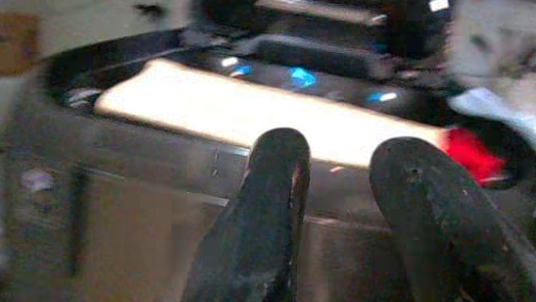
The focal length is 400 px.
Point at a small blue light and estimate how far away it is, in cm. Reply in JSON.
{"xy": [303, 78], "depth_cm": 76.5}
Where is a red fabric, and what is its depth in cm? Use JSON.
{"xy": [463, 155], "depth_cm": 41.8}
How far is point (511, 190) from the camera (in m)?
0.373
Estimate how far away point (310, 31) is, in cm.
75.2
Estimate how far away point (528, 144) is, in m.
0.379
